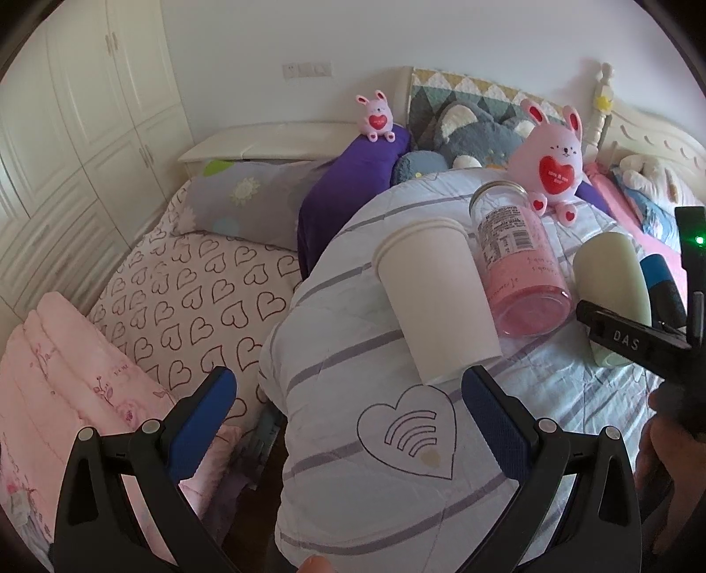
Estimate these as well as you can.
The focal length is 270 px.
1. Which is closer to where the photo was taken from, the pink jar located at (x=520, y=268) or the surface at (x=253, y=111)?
It looks like the pink jar located at (x=520, y=268) is nearer.
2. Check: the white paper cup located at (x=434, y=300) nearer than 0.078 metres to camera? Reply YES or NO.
NO
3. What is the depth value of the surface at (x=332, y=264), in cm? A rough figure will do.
Looks like 24 centimetres.
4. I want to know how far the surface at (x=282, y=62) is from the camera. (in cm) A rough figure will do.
93 centimetres.
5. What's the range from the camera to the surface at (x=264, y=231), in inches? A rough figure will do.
Close to 34 inches.
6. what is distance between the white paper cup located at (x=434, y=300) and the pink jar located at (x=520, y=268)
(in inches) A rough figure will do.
Best guess: 3 inches.
